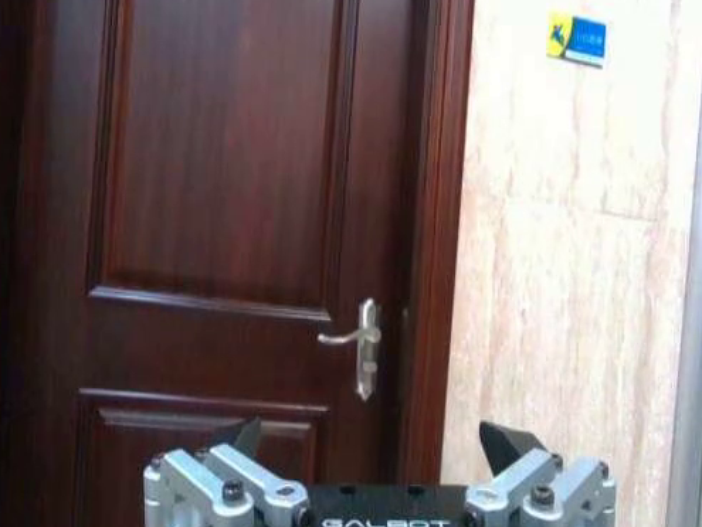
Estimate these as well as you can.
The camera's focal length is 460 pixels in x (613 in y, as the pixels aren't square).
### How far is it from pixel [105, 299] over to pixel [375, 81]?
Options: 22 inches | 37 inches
22 inches

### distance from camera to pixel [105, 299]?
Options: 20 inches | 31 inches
31 inches

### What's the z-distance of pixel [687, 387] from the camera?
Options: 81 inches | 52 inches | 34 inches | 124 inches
34 inches

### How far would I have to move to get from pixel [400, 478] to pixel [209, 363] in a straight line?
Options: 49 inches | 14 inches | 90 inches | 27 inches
14 inches

